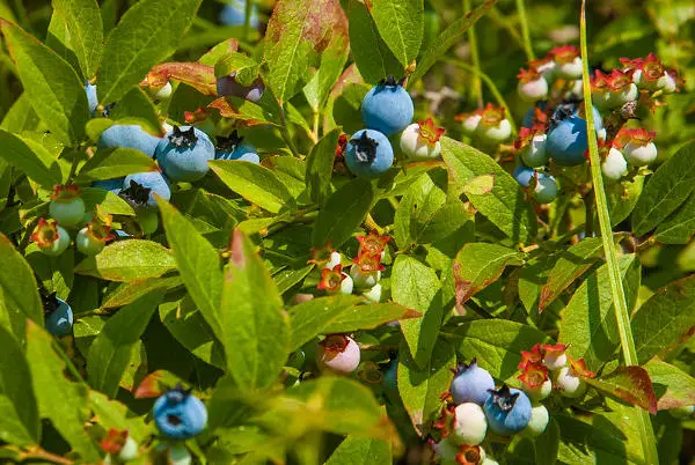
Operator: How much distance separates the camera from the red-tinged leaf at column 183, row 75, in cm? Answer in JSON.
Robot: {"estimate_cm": 22.7}
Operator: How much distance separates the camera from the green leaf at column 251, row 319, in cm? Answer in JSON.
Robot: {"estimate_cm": 17.5}
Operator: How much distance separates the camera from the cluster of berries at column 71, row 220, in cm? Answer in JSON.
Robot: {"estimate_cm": 20.2}
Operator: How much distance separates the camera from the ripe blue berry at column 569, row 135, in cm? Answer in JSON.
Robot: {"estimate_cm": 22.1}
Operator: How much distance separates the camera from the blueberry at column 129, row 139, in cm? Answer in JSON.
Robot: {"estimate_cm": 21.1}
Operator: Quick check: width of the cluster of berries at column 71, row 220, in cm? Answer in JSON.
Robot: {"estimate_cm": 1.0}
